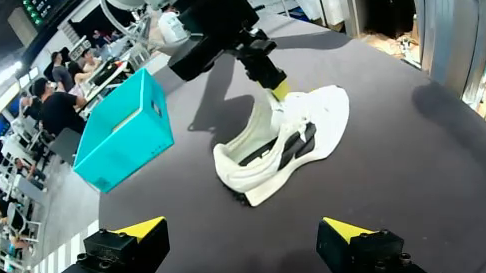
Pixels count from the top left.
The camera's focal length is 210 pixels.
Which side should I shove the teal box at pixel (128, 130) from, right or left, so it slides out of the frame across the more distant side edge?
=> left
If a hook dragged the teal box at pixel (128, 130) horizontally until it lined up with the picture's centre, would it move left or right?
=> right
